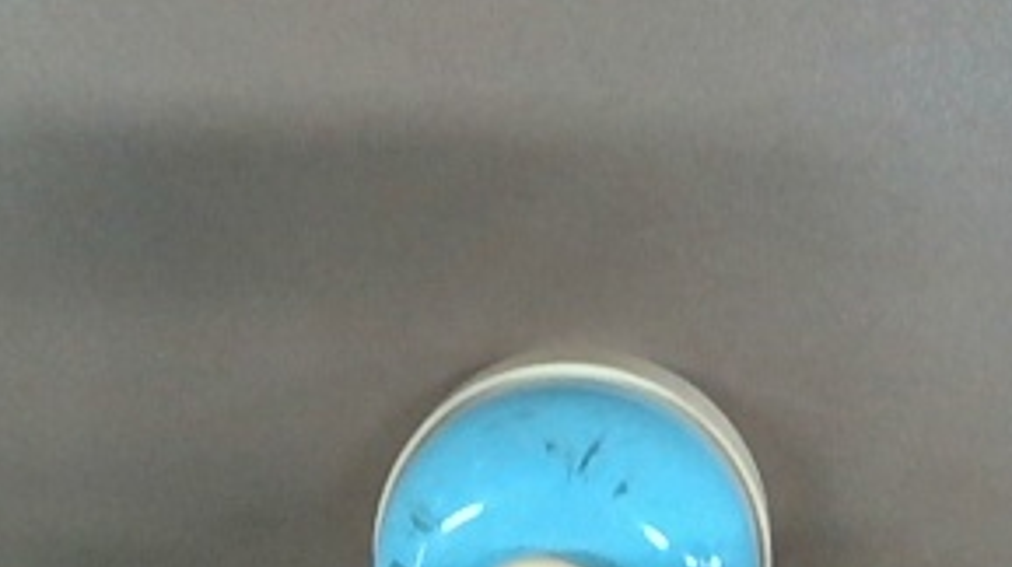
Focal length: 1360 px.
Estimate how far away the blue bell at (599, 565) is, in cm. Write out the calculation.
True size: about 5.8 cm
Edges: (376, 565), (768, 565)
Size in the image = 768 - 376 = 392 px
Distance = focal length * true size / size in the image = 1360 * 5.8 / 392 = 20.1 cm
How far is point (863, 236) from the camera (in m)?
0.22
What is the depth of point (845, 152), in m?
0.22
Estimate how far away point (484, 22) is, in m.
0.22
